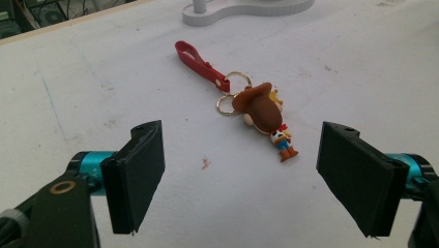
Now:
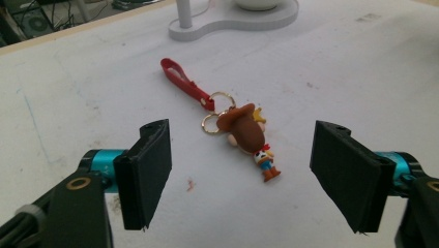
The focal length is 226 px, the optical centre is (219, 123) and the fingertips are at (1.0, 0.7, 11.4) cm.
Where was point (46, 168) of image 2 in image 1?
[62, 145]
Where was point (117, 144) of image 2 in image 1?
[131, 123]
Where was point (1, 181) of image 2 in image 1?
[21, 155]
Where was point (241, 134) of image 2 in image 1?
[258, 114]
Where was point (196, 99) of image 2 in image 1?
[211, 81]
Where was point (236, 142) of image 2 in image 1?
[252, 121]
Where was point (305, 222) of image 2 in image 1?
[324, 202]
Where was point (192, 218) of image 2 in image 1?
[207, 195]
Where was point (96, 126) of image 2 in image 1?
[111, 106]
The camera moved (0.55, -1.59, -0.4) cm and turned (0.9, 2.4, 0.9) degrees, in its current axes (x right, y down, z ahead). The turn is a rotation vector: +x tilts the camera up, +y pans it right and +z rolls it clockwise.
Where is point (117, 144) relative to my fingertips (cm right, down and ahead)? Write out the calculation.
In image 1: (131, 123)
Lens distortion: small
Without the rotation = (131, 123) rotated by (-0.9, -2.4, -0.9) degrees = (120, 128)
Disparity in y = 128 - 144 = -16 px
Pixels from centre = 128 - 123 = 5 px
Depth = (focal length * move down - pixels from centre * move ahead) / disparity = (226 * (-1.59) - 5 * (-0.4)) / (-16) = (-359.34 - (-2)) / (-16) = -357.34 / (-16) = 22.3 cm
Right of the camera ~ -10.2 cm
Down from the camera ~ 2.0 cm
Offset = (right, down, depth) - fingertips = (-10.2, 2.0, 22.3) - (1.0, 0.7, 11.4) = (-11.2, 1.3, 10.9) cm
Between the fingers? no
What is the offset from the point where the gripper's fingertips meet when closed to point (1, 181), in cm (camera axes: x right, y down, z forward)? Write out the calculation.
In image 1: (21, 155)
Lens distortion: small
Without the rotation = (21, 155) rotated by (-0.9, -2.4, -0.9) degrees = (4, 163)
Disparity in y = 163 - 181 = -18 px
Pixels from centre = 163 - 123 = 40 px
Depth = (focal length * move down - pixels from centre * move ahead) / disparity = (226 * (-1.59) - 40 * (-0.4)) / (-18) = (-359.34 - (-16)) / (-18) = -343.34 / (-18) = 19.1 cm
Right of the camera ~ -18.6 cm
Down from the camera ~ 4.9 cm
Offset = (right, down, depth) - fingertips = (-18.6, 4.9, 19.1) - (1.0, 0.7, 11.4) = (-19.6, 4.2, 7.7) cm
Between the fingers? no
